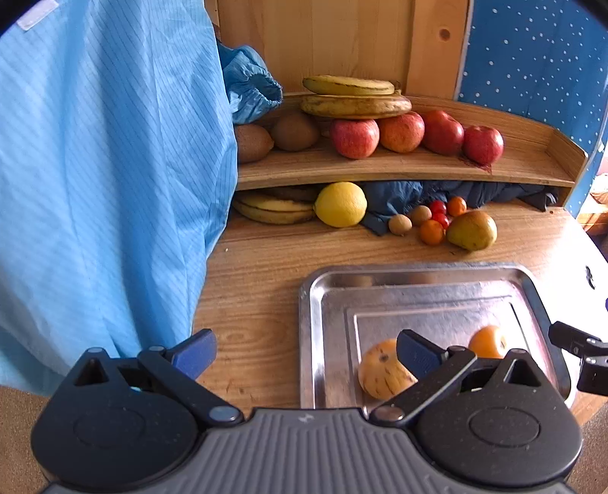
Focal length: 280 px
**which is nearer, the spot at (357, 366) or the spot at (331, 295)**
the spot at (357, 366)

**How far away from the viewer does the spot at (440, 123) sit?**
approx. 330 millimeters

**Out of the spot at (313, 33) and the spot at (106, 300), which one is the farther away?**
the spot at (313, 33)

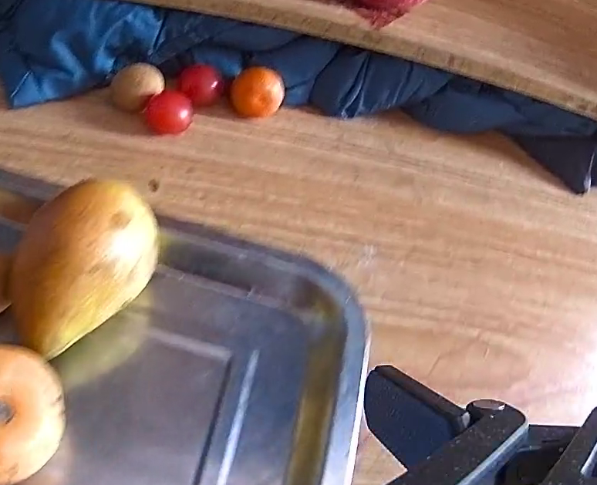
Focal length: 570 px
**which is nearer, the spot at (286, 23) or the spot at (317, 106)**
the spot at (286, 23)

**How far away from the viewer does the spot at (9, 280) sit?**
approx. 210 millimeters

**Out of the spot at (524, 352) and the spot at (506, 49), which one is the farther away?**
the spot at (506, 49)

